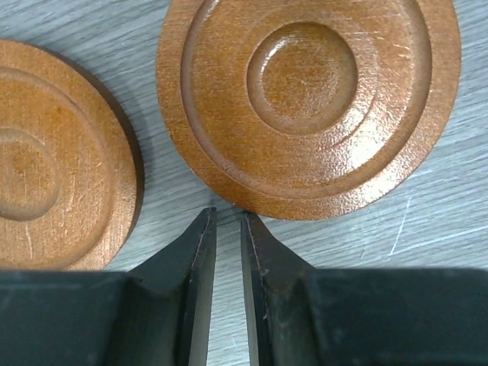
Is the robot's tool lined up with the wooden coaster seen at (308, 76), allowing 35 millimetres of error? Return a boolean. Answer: False
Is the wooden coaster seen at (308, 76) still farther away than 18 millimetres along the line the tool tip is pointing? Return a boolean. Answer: True
